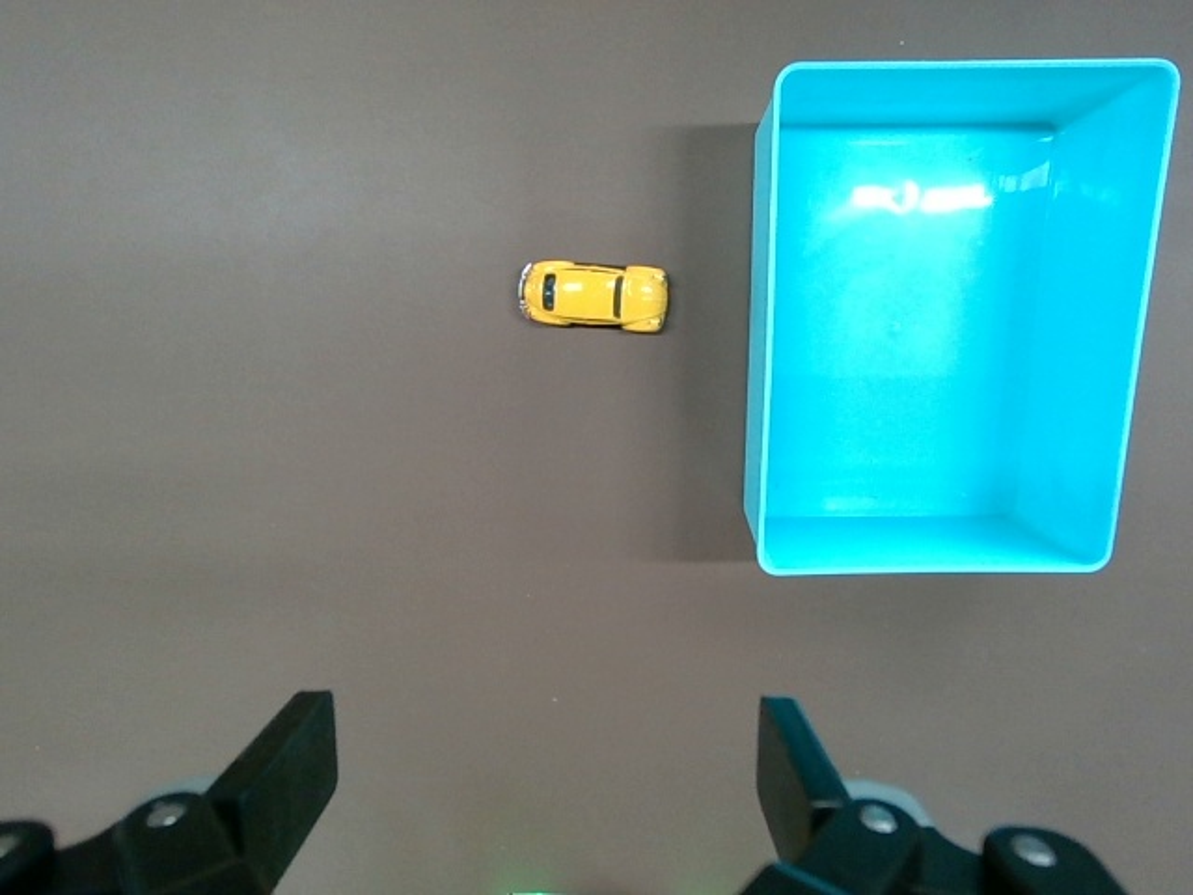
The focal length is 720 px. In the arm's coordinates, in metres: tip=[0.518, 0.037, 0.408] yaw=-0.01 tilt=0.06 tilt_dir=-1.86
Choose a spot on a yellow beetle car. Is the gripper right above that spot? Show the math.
Yellow beetle car: pixel (562, 293)
Spot straight below the gripper: (590, 435)
Gap right in the image ≈ -0.020 m
Gap up in the image ≈ 0.111 m
Image right, in the arm's axes = (cos(yaw), sin(yaw)) = (cos(-0.01), sin(-0.01)) = (1.000, -0.010)
Image up, in the arm's axes = (-sin(yaw), cos(yaw)) = (0.010, 1.000)
Move = gap right × image right + gap up × image up = -0.020 × (1.000, -0.010) + 0.111 × (0.010, 1.000) = (-0.019, 0.111) m
Goal = tip + move = (0.518, 0.037) + (-0.019, 0.111) = (0.499, 0.148) m
Length of the move = √((-0.019)² + 0.111²) = 0.113 m
Lined up (within 0.02 m)? 0.113 ≥ 0.02, so no
